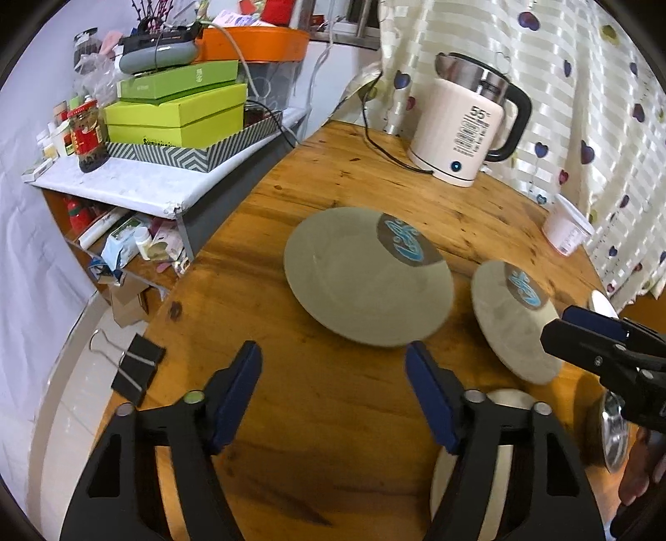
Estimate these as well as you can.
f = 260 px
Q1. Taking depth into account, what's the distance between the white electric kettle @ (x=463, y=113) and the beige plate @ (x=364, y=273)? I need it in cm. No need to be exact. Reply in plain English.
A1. approx 33 centimetres

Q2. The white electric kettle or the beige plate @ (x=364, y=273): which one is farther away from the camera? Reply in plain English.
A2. The white electric kettle is further.

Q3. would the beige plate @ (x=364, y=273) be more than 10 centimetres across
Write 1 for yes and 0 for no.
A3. 1

